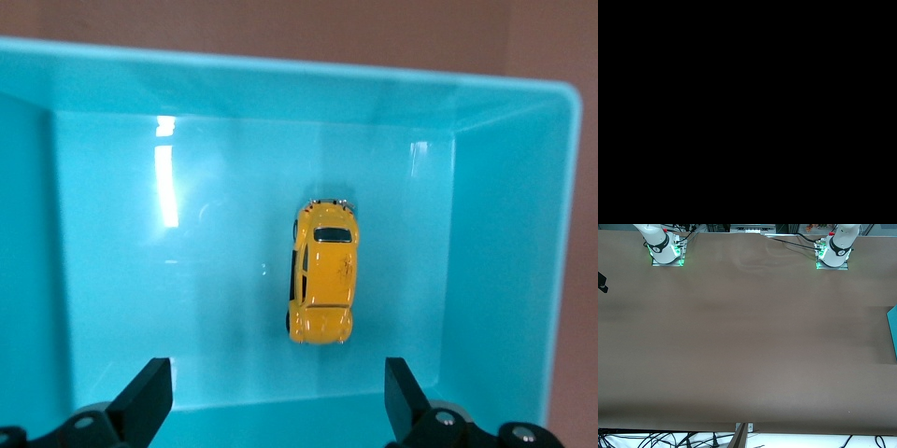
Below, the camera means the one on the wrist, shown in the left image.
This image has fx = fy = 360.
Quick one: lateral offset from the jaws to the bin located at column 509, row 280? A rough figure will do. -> Something like 15 centimetres right.
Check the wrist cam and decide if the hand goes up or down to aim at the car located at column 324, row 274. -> Go up to aim at the car located at column 324, row 274.
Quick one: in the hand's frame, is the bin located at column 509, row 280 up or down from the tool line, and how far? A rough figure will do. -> 2 centimetres up in the tool frame.
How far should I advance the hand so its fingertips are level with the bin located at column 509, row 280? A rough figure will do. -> 8 centimetres from the fingertips.
